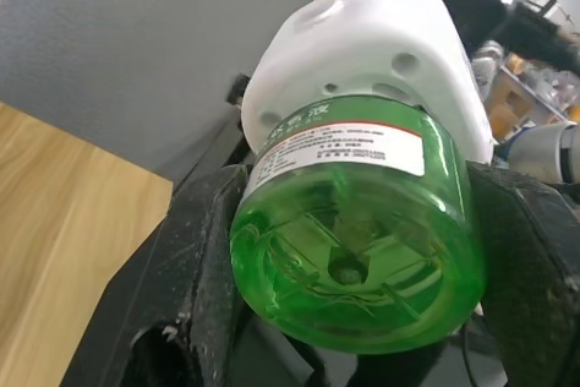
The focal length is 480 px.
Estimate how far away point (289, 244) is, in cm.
8.3
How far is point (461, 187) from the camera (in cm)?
8.3
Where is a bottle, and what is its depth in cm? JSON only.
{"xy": [353, 236], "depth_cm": 8.0}
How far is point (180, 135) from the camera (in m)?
0.850
